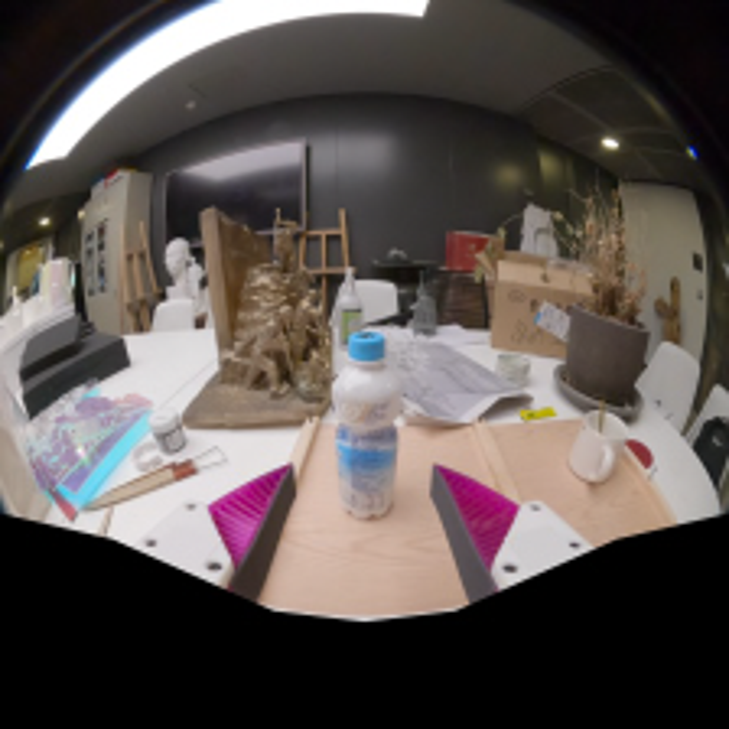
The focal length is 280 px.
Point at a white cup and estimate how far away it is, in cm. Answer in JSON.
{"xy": [593, 457], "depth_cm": 28.1}
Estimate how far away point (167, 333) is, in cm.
107.9
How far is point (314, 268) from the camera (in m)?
2.363
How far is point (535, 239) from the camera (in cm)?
184.3
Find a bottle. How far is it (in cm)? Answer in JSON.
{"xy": [366, 395], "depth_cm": 23.1}
